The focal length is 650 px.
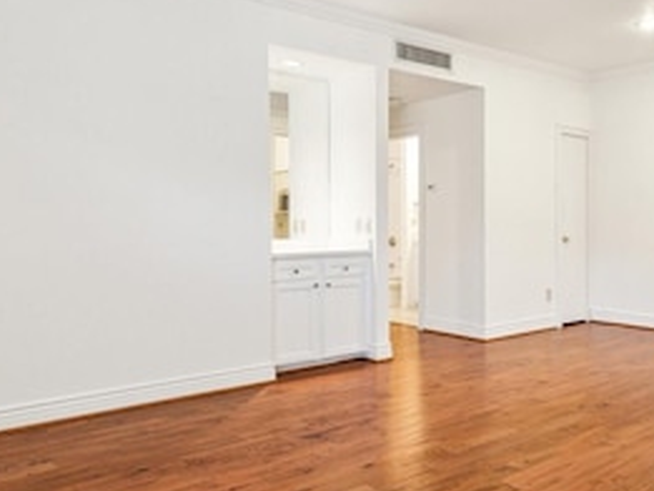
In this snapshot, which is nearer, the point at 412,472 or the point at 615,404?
the point at 412,472

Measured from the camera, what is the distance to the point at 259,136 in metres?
4.88

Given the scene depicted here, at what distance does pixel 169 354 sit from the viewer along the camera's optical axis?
461 cm

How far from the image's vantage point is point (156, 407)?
4.48 meters

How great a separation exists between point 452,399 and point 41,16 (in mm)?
3308

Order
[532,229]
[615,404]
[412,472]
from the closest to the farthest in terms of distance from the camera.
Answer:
[412,472], [615,404], [532,229]

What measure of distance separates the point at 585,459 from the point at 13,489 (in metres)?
2.58

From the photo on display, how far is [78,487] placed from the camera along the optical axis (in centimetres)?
323

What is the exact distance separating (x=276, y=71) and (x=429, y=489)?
3996 mm

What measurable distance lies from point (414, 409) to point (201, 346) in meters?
1.56

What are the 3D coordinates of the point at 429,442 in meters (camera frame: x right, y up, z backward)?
(0.57, -1.04, -3.38)

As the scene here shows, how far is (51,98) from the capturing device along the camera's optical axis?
427cm

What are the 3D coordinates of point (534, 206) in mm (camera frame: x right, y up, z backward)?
(2188, 407, -6445)

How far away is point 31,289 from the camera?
4.23 meters

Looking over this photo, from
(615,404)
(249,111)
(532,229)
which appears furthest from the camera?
(532,229)

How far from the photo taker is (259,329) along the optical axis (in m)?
4.94

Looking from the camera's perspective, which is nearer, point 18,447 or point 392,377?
point 18,447

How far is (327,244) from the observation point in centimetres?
599

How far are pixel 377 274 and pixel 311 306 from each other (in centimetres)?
63

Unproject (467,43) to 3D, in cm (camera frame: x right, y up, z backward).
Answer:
(134, 187, -590)

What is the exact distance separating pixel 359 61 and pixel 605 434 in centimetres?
349

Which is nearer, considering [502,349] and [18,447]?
[18,447]

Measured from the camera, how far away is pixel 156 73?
4.55 m
